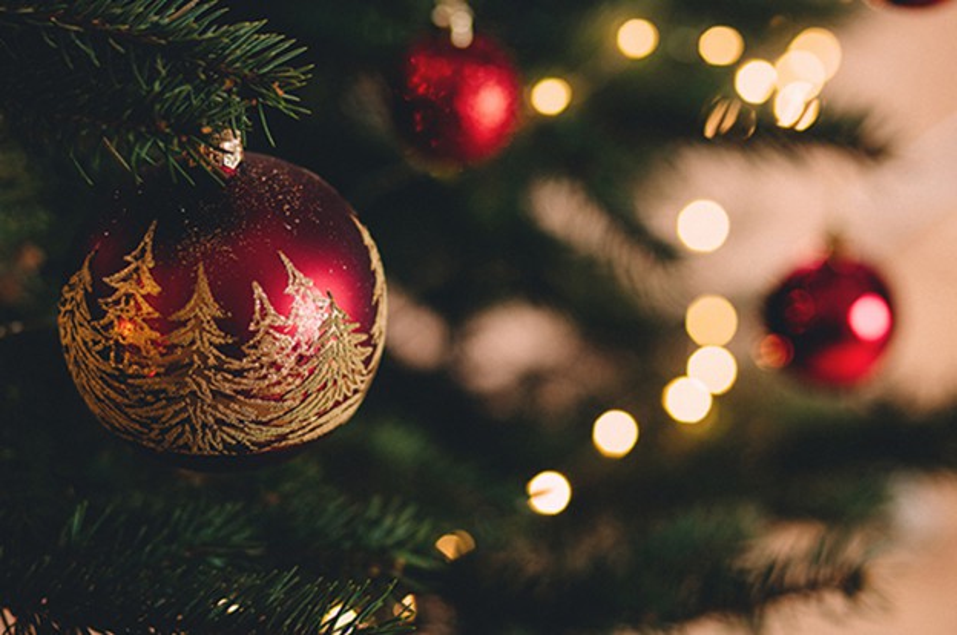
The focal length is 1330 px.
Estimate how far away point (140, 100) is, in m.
0.31
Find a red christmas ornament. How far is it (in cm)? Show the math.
Location: (227, 313)
Edge pixels: (68, 365), (381, 264)
Span in the image = sqrt((381 - 68)**2 + (365 - 264)**2) = 329 px
Real span ~ 8.0 cm
Depth = focal length * real span / span in the image = 1330 * 8.0 / 329 = 32.3 cm
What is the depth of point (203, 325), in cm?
31.5
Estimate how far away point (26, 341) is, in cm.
41.4
